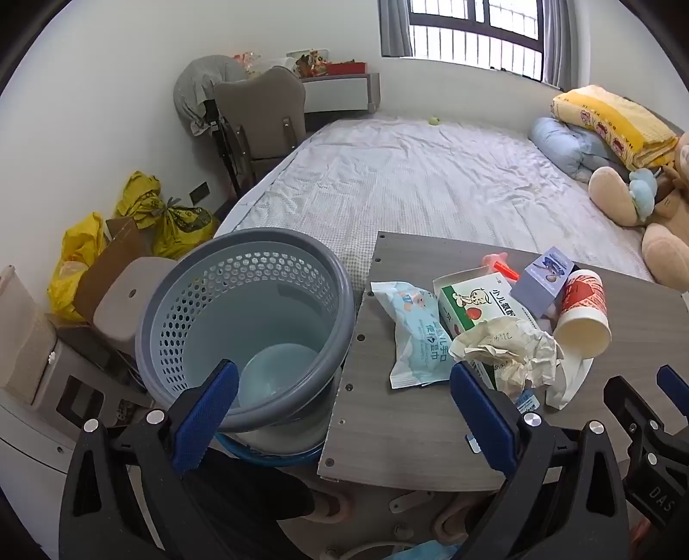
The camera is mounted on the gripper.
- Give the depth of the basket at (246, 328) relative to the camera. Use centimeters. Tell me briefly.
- Depth: 44.3 cm.
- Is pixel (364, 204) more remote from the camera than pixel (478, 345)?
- yes
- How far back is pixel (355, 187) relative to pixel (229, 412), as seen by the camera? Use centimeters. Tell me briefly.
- Roughly 47.7 cm farther from the camera.
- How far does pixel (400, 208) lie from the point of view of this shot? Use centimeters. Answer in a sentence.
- It's 57.9 cm away.
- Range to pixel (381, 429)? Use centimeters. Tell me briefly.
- Roughly 19.9 cm.
